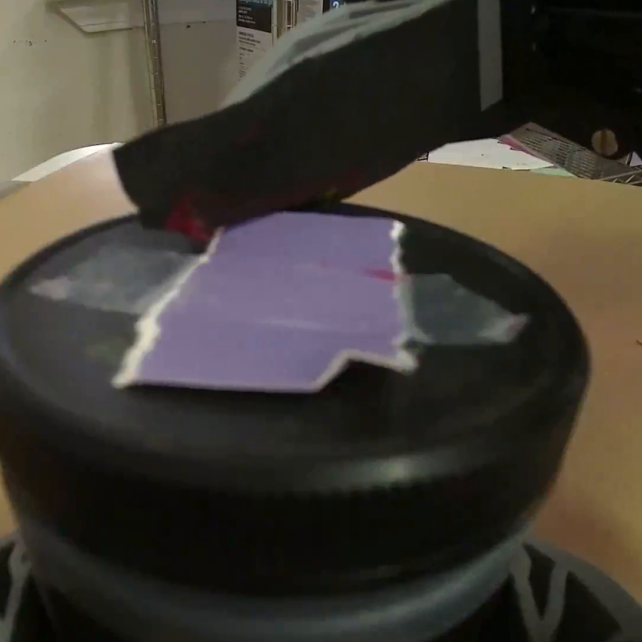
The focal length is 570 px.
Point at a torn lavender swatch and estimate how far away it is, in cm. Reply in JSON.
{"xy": [287, 298], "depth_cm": 6.8}
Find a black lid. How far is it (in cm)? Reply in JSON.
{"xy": [387, 476], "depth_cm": 4.9}
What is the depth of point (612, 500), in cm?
14.7
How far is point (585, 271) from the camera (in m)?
0.258
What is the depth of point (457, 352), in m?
0.061
